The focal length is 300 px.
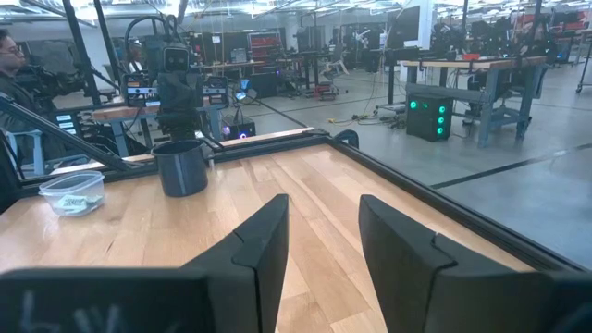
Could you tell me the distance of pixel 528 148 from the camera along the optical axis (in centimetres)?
317.9

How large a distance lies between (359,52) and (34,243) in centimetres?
515.4

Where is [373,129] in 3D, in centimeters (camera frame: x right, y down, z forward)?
(100.7, -51.1, 404.1)

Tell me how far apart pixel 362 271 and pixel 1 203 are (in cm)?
69.9

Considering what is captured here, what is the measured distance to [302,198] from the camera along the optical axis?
54.6 cm

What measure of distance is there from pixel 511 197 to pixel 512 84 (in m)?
1.898

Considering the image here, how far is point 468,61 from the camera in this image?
9.591 ft

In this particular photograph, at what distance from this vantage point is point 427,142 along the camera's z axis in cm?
355.0

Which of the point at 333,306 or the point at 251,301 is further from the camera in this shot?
the point at 333,306

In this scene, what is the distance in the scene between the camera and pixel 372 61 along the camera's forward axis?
197.31 inches

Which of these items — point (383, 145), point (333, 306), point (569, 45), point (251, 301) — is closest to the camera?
point (251, 301)

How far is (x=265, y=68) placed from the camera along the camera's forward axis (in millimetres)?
5034

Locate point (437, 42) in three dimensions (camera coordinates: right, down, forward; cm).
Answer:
(161.7, -144.5, 346.1)

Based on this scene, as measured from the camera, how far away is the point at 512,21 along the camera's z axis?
3.340 meters

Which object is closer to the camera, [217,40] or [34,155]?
[34,155]

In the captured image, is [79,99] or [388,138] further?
[388,138]

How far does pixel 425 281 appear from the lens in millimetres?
63

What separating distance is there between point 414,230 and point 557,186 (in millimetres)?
3136

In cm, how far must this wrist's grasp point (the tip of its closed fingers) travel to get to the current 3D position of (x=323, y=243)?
31.7

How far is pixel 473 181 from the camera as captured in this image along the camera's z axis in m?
2.624

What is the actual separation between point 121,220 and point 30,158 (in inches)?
73.74

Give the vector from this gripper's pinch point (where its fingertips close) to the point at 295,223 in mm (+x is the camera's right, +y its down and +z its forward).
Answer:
(-14, 68, 357)

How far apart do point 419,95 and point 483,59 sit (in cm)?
74.9

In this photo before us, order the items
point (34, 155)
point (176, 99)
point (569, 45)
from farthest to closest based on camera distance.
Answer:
point (569, 45), point (34, 155), point (176, 99)

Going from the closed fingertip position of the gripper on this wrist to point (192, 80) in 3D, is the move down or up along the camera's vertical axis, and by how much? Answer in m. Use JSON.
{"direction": "up", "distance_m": 0.179}

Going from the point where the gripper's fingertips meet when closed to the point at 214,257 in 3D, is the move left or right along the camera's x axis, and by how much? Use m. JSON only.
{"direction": "left", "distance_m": 0.028}

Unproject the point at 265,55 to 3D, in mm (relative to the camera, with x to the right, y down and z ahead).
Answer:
(-526, -1830, 4960)
